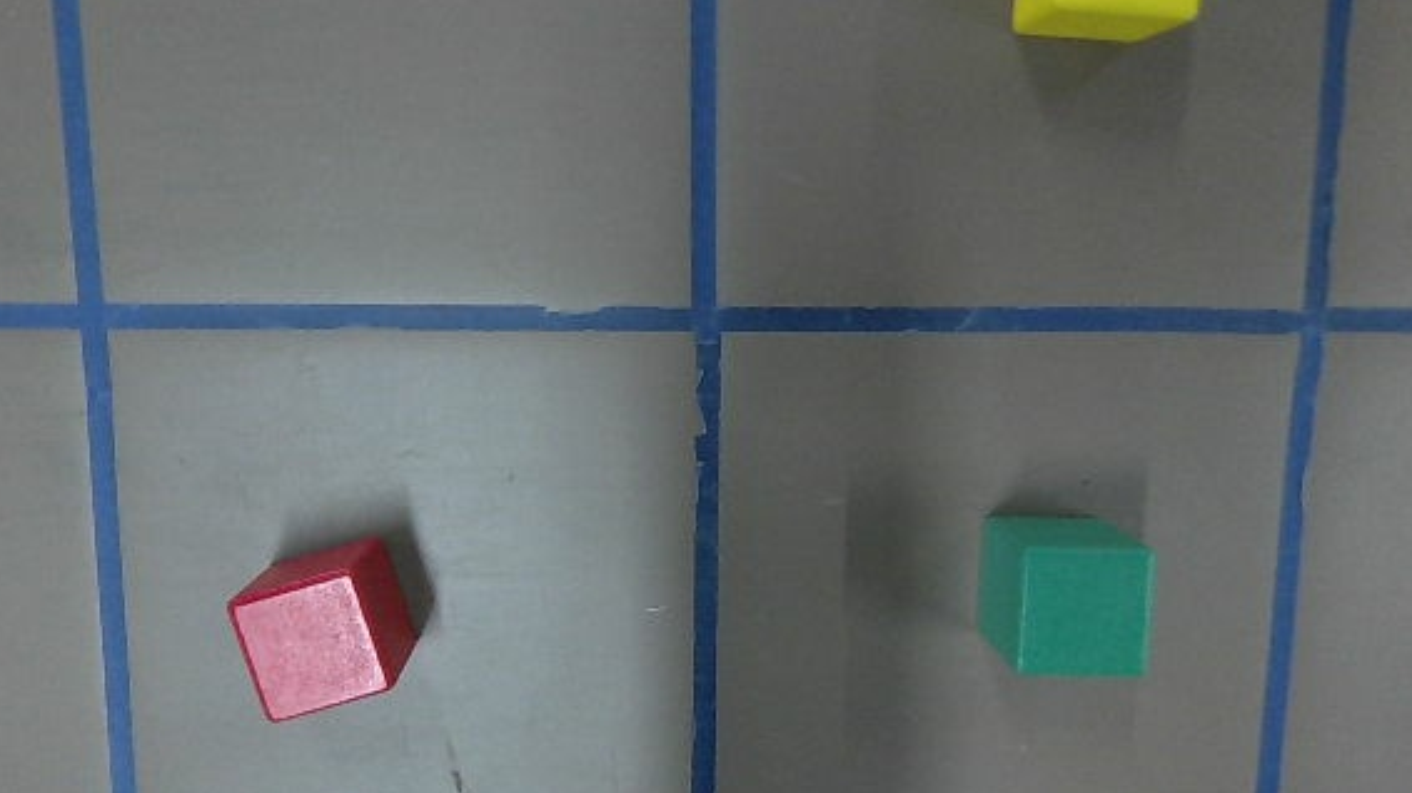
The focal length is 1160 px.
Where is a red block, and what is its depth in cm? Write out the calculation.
Location: (325, 627)
Edges: (244, 653), (404, 605)
Size in pixels = √((404 − 244)² + (653 − 605)²) = 167 px
Actual size ≈ 6.4 cm
Depth = focal length × actual size ÷ size in pixels = 1160 × 6.4 ÷ 167 = 44.5 cm
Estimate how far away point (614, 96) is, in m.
0.442
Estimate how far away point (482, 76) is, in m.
0.440
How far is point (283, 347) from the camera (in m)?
0.455
